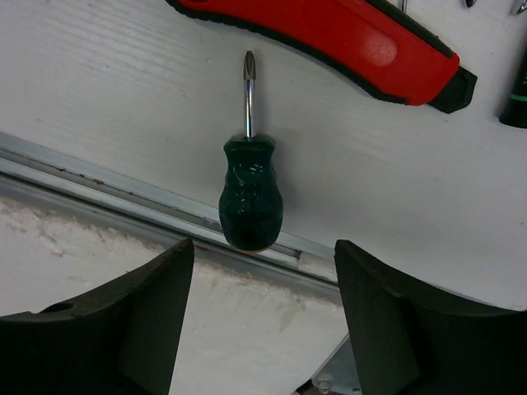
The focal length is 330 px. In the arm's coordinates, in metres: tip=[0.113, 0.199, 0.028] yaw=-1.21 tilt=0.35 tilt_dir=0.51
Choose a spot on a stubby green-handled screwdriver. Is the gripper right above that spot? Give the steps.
Stubby green-handled screwdriver: pixel (251, 203)
Where the gripper would land: (265, 231)
Offset right in the picture ≈ -0.006 m
Offset up in the picture ≈ 0.015 m
Picture right, in the arm's axes = (cos(yaw), sin(yaw)) = (cos(-1.21), sin(-1.21)) = (0.353, -0.936)
Picture up, in the arm's axes = (-sin(yaw), cos(yaw)) = (0.936, 0.353)
Move = offset right * picture right + offset up * picture up = -0.006 * (0.353, -0.936) + 0.015 * (0.936, 0.353) = (0.012, 0.011) m
New position = tip + move = (0.113, 0.199) + (0.012, 0.011) = (0.125, 0.210) m
Length of the move = sqrt(0.012^2 + 0.011^2) = 0.016 m
Lined up (within 0.02 m)? 0.016 < 0.02, so yes
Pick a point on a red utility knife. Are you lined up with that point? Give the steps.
Red utility knife: pixel (365, 39)
Where the gripper would land: (265, 231)
Offset right in the picture ≈ 0.041 m
Offset up in the picture ≈ 0.086 m
Picture right, in the arm's axes = (cos(yaw), sin(yaw)) = (cos(-1.21), sin(-1.21)) = (0.353, -0.936)
Picture up, in the arm's axes = (-sin(yaw), cos(yaw)) = (0.936, 0.353)
Move = offset right * picture right + offset up * picture up = 0.041 * (0.353, -0.936) + 0.086 * (0.936, 0.353) = (0.095, -0.008) m
New position = tip + move = (0.113, 0.199) + (0.095, -0.008) = (0.208, 0.191) m
Length of the move = sqrt(0.095^2 + (-0.008)^2) = 0.095 m
Lined up (within 0.02 m)? 0.095 >= 0.02, so no
